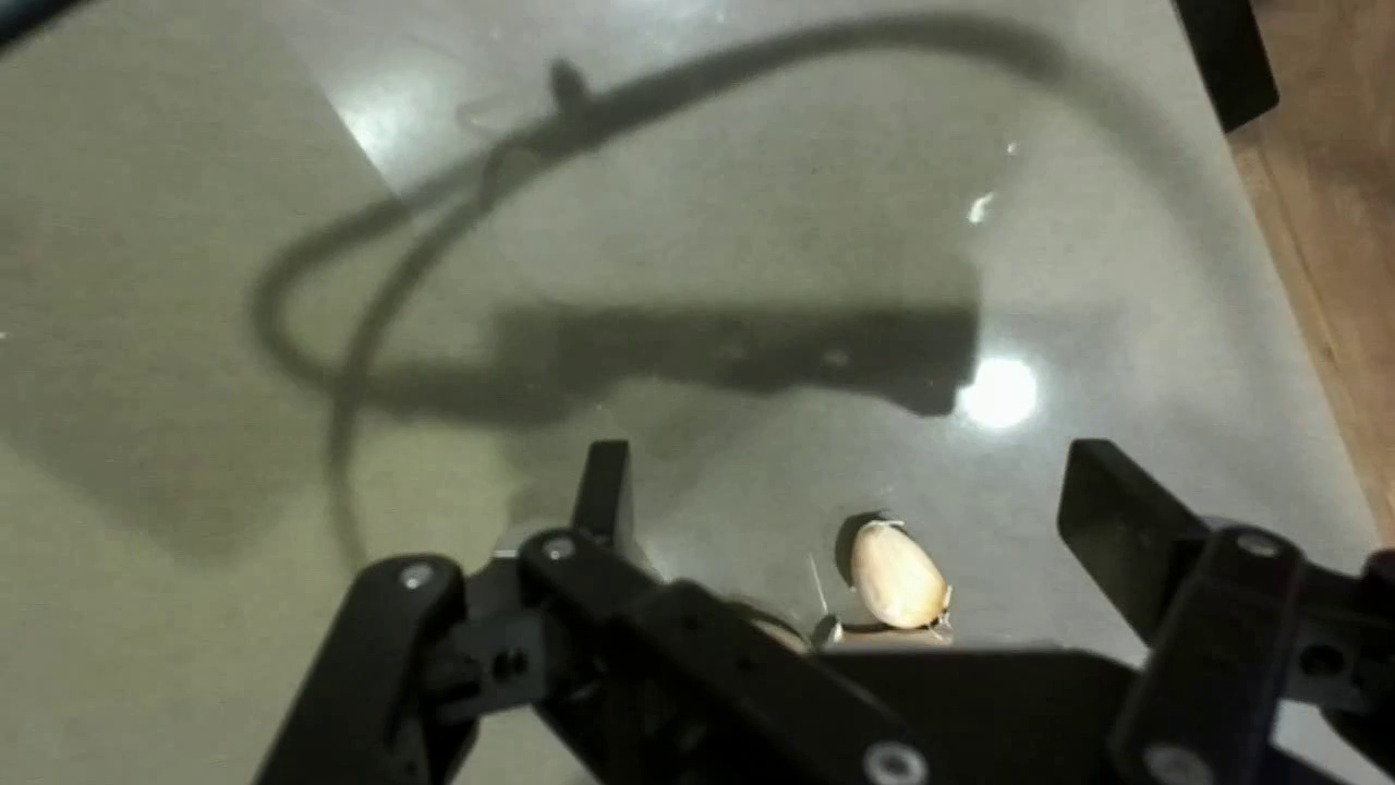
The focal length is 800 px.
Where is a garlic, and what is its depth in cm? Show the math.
Pixel: (898, 581)
Endpoints: (860, 530), (928, 624)
Size in pixels = √((928 − 860)² + (624 − 530)²) = 116 px
Real size ≈ 3.0 cm
Distance from the camera = focal length × real size / size in pixels = 800 × 3.0 / 116 = 20.7 cm
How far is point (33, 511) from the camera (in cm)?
20.3
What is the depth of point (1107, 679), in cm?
9.1
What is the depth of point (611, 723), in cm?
9.9
